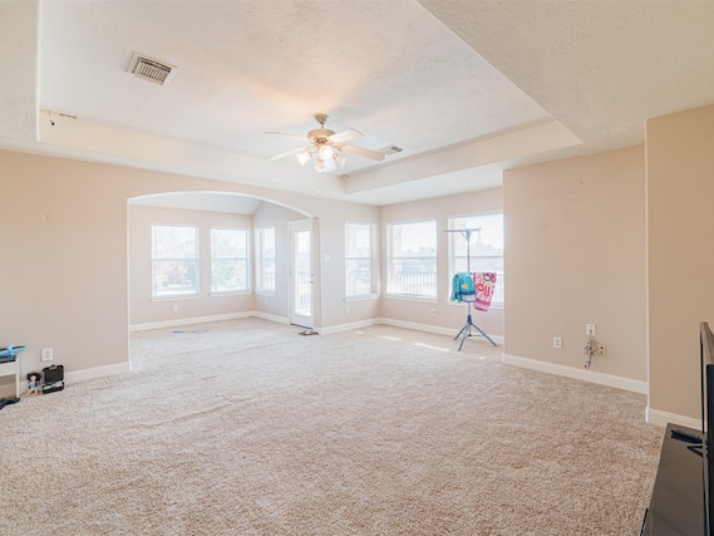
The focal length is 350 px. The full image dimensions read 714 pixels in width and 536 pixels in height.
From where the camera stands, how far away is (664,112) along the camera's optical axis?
2696mm

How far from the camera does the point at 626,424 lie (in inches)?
111

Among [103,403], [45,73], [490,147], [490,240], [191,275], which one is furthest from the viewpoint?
[191,275]

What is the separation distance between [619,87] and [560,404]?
2.64 metres

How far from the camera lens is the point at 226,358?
485cm

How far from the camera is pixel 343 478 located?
219cm

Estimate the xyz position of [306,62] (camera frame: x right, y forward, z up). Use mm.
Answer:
(-348, 2437, 1432)

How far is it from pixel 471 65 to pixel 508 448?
2.76 meters

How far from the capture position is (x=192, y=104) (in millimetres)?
3161

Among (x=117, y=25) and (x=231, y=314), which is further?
(x=231, y=314)

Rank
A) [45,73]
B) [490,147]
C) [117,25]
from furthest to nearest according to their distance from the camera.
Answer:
[490,147] → [45,73] → [117,25]

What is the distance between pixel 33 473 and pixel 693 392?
471 cm

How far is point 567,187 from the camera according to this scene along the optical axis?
3.95m

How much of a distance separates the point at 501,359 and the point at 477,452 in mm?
2395

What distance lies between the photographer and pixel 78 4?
191cm

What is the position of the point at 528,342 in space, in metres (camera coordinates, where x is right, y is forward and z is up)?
(2.14, 4.33, -0.92)

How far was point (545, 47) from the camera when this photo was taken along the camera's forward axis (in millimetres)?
1854

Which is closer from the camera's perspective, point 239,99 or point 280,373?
point 239,99

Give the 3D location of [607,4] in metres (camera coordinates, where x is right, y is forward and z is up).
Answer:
(1.12, 1.54, 1.17)

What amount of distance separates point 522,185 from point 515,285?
1.25m

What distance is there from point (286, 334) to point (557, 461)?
481 cm

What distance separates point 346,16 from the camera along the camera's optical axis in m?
1.98

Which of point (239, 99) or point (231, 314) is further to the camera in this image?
point (231, 314)
